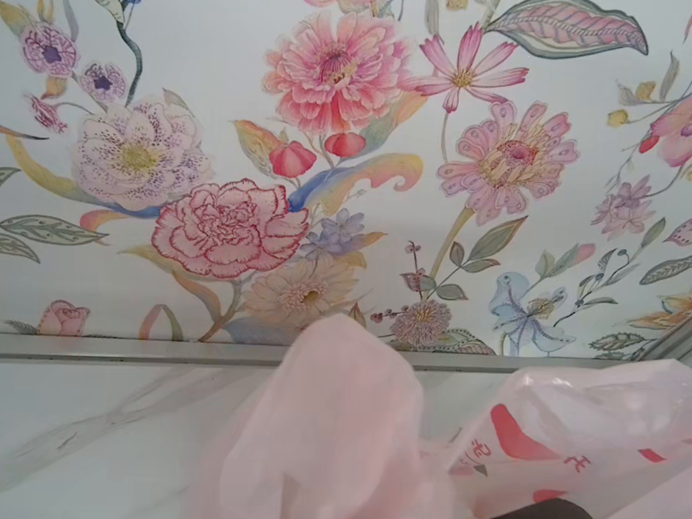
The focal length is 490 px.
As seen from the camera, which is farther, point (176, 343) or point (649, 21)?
point (176, 343)

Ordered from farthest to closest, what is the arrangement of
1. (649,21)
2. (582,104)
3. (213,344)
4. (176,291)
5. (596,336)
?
(596,336)
(213,344)
(176,291)
(582,104)
(649,21)

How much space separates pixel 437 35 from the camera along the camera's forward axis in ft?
1.373

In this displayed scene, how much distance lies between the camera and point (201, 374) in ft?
1.877

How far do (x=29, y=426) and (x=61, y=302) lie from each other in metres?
0.125

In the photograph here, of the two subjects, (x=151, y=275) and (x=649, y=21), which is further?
(x=151, y=275)

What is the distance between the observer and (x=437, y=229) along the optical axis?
583mm

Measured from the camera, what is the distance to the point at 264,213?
0.513 meters

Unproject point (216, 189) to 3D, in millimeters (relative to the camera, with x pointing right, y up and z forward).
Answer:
(-126, 63, 481)

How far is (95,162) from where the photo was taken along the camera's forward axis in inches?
17.10

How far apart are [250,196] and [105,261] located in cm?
16.8

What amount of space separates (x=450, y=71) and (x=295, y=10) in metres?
0.146

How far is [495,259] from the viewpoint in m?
0.642

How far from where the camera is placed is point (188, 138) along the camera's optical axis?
43.7cm

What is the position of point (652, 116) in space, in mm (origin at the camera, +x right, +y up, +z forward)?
(316, 137, 521)

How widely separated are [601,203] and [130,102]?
20.70 inches

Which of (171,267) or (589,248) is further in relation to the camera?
(589,248)

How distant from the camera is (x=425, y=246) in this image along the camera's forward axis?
1.970 feet

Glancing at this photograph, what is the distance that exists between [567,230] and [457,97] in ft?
0.860

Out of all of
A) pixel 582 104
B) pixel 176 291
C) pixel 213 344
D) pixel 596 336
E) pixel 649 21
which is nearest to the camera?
pixel 649 21

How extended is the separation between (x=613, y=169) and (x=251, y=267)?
42.3 centimetres

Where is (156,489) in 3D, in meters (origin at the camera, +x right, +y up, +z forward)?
(-0.188, -0.213, 0.477)

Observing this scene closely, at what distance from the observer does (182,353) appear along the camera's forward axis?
1.961ft
